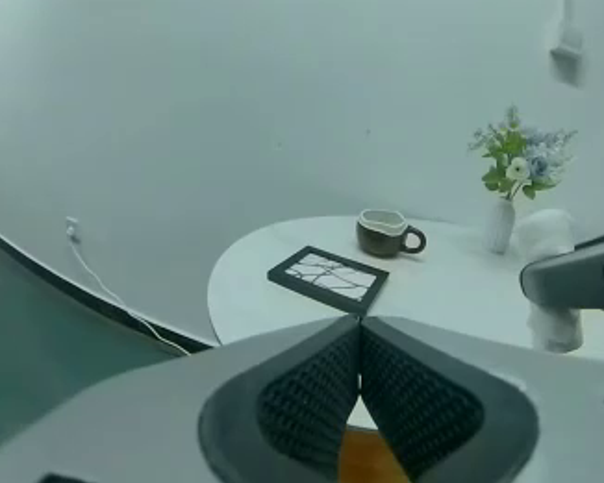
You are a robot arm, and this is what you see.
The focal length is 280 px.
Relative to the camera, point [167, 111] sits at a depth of 80.4 centimetres.
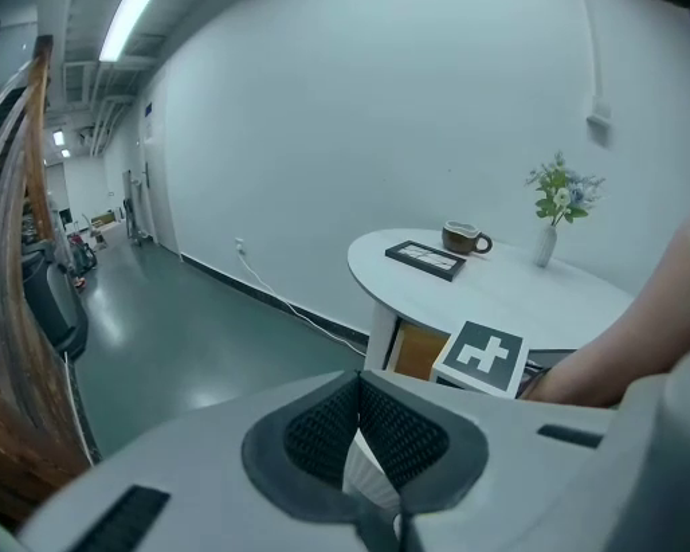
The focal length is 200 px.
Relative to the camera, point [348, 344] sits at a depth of 115.0 centimetres.
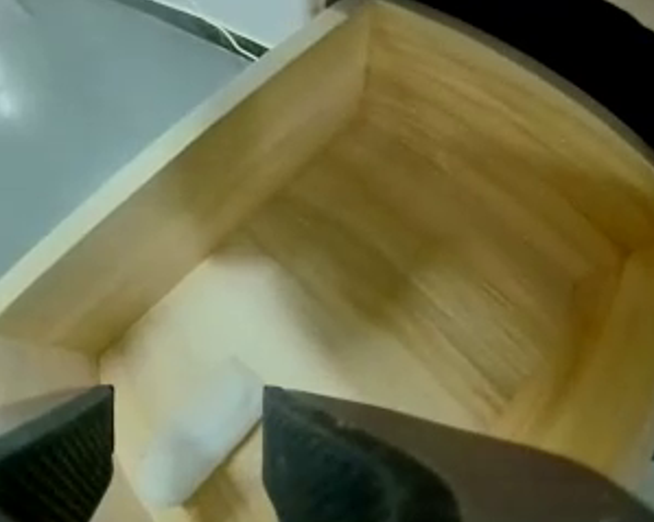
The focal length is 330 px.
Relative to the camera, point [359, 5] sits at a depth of 16.0 centimetres.
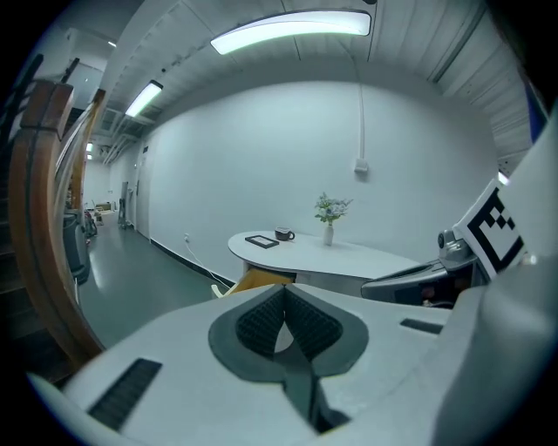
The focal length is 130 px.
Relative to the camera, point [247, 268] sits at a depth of 63.3 centimetres.
